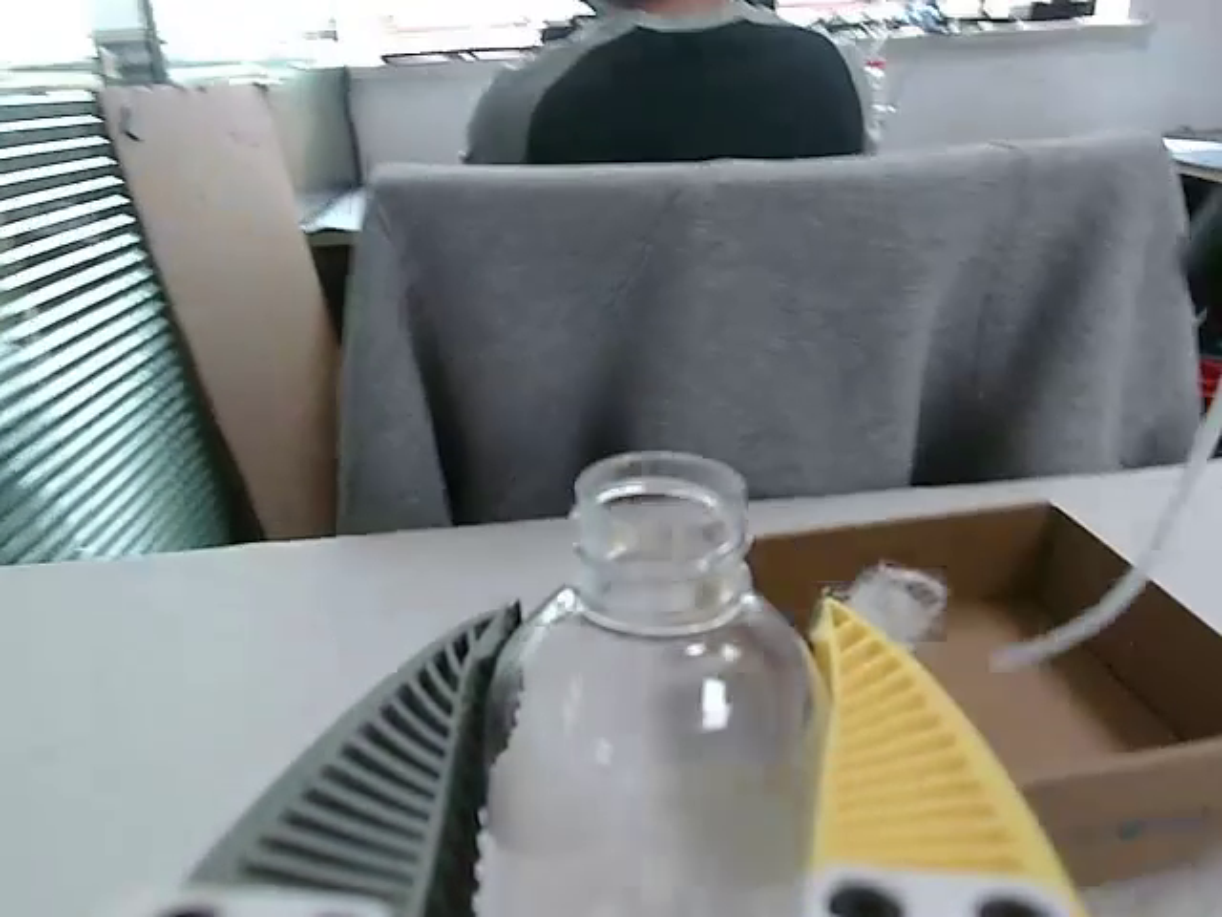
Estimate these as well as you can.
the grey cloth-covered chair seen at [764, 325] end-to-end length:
49 cm
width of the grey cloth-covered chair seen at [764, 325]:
19 cm
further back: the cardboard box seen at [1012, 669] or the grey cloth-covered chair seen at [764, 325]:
The grey cloth-covered chair
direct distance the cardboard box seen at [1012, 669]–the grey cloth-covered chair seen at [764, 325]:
21 cm
